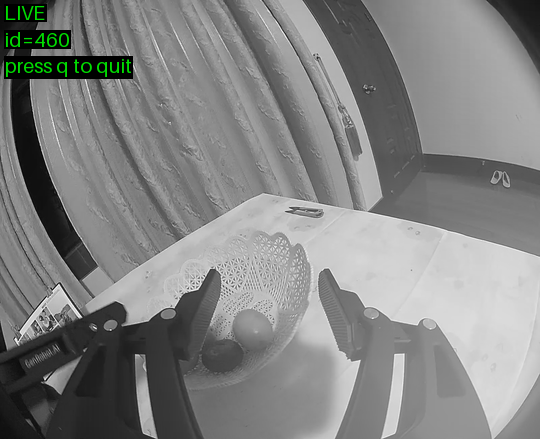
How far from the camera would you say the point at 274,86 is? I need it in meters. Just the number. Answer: 0.764
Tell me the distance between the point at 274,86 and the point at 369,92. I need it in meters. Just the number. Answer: 0.892
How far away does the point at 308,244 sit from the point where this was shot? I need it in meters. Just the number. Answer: 0.302
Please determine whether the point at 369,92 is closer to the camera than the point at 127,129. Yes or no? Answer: no
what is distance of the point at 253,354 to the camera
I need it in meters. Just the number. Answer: 0.162
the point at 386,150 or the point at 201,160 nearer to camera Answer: point at 201,160
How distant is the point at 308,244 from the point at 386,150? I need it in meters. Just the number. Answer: 1.508
